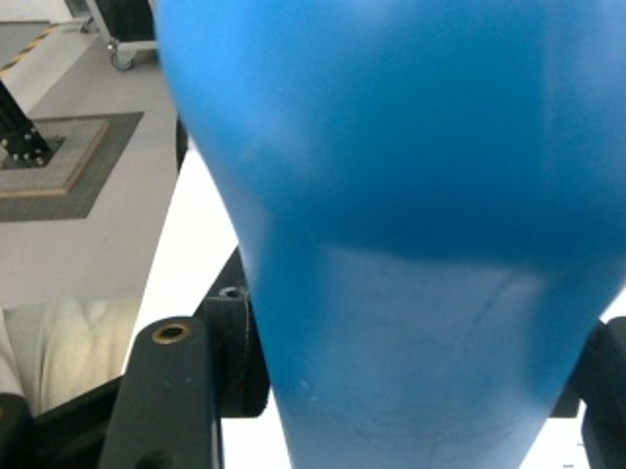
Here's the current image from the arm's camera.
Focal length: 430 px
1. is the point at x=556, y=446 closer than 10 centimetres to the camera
no
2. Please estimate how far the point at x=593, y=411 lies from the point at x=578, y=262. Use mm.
47 millimetres
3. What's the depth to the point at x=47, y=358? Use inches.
15.2 inches
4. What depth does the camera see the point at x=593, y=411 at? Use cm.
7.0 centimetres
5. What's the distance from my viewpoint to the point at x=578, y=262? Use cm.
4.1 centimetres
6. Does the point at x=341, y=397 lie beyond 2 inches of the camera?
yes
